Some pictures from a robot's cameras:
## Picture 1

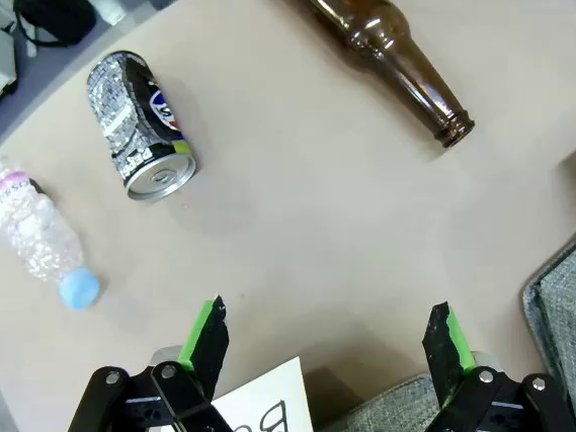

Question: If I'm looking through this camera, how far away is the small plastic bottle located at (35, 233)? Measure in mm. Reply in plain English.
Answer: The depth of the small plastic bottle located at (35, 233) is 277 mm.

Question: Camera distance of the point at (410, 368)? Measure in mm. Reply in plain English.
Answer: The distance between the camera and the point at (410, 368) comes out to 217 mm.

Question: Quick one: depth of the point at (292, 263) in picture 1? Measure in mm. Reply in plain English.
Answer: The camera sees the point at (292, 263) in picture 1 at a depth of 240 mm.

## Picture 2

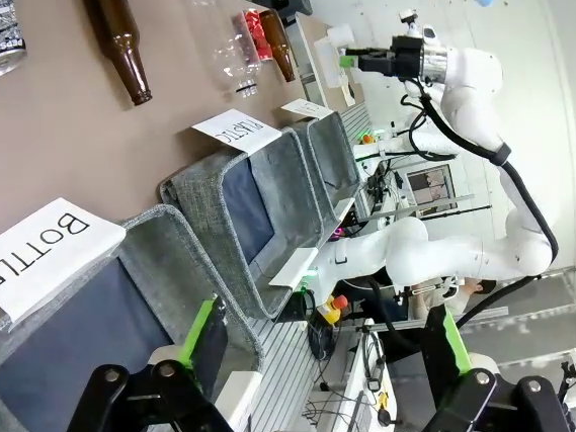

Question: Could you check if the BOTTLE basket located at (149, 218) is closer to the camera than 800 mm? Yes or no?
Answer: Yes

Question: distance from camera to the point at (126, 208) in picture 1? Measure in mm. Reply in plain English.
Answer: The estimated depth of the point at (126, 208) in picture 1 from the camera is 277 mm.

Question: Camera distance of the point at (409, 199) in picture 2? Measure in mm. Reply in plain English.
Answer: The distance between the lens and the point at (409, 199) in picture 2 is 2896 mm.

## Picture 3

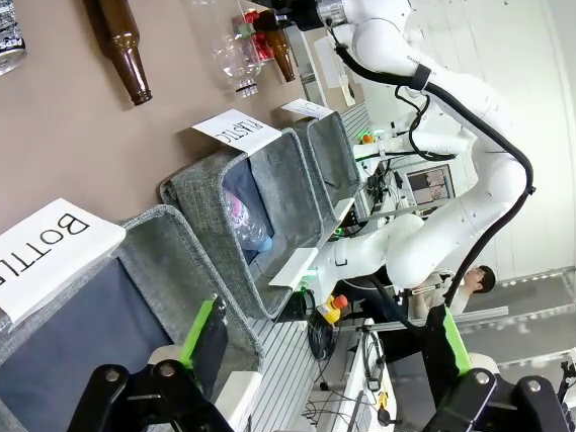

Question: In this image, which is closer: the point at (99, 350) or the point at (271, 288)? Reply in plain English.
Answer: Looking at the point at (99, 350) and the point at (271, 288), what sits nearer the lens is the point at (99, 350).

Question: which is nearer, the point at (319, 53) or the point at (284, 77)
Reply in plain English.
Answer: Out of the point at (319, 53) and the point at (284, 77), closest to the camera is the point at (284, 77).

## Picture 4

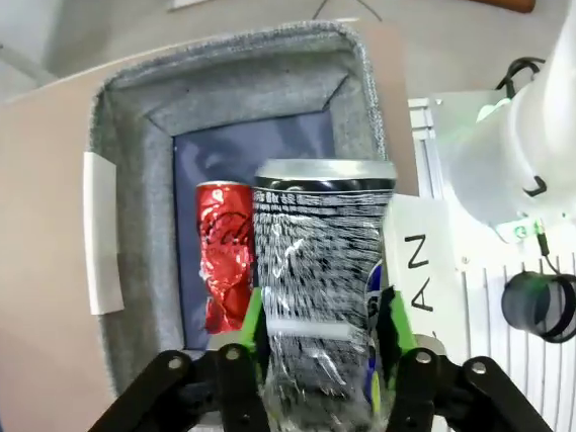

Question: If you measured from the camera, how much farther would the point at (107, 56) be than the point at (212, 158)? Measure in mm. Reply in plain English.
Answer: Relative to the point at (212, 158), the point at (107, 56) is further back by 1010 mm.

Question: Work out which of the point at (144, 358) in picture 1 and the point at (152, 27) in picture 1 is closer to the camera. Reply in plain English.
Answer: Checking the point at (144, 358) in picture 1 against the point at (152, 27) in picture 1, the one with less depth is the point at (144, 358) in picture 1.

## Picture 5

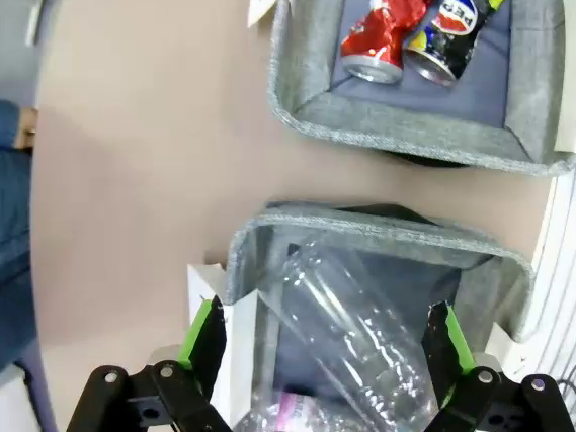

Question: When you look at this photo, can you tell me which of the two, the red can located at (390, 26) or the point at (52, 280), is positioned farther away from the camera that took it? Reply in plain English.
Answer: In this photo, of the red can located at (390, 26) and the point at (52, 280), the more distant one is the point at (52, 280).

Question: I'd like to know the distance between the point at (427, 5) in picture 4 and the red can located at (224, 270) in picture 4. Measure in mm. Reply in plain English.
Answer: The point at (427, 5) in picture 4 and the red can located at (224, 270) in picture 4 sit about 1351 mm from each other.

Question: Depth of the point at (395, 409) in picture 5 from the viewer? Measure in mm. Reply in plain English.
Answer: The point at (395, 409) in picture 5 sits 319 mm from the camera.

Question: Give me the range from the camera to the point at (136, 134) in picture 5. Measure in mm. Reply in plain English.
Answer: The z-distance from the camera to the point at (136, 134) in picture 5 is 363 mm.

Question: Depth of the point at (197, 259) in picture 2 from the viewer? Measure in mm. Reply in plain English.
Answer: In camera coordinates, the point at (197, 259) in picture 2 has a depth of 378 mm.

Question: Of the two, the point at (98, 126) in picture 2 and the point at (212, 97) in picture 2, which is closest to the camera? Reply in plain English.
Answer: Checking the point at (98, 126) in picture 2 against the point at (212, 97) in picture 2, the one with less depth is the point at (98, 126) in picture 2.

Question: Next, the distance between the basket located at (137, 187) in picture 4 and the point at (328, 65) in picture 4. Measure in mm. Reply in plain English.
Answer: A straight line from the basket located at (137, 187) in picture 4 to the point at (328, 65) in picture 4 would be 200 mm long.

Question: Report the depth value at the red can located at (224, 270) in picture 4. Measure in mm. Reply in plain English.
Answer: The distance between the camera and the red can located at (224, 270) in picture 4 comes out to 281 mm.

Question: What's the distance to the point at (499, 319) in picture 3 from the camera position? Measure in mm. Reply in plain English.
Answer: Relative to the camera, the point at (499, 319) in picture 3 sits at a depth of 3164 mm.

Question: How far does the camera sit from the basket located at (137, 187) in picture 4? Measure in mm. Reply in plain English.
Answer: The estimated depth of the basket located at (137, 187) in picture 4 from the camera is 319 mm.

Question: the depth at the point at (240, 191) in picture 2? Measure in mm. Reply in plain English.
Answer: The point at (240, 191) in picture 2 lies at roughly 642 mm from the camera.

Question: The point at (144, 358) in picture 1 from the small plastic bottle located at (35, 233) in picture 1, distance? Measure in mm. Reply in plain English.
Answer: Measured in 3D, the distance from the point at (144, 358) in picture 1 to the small plastic bottle located at (35, 233) in picture 1 is 152 mm.

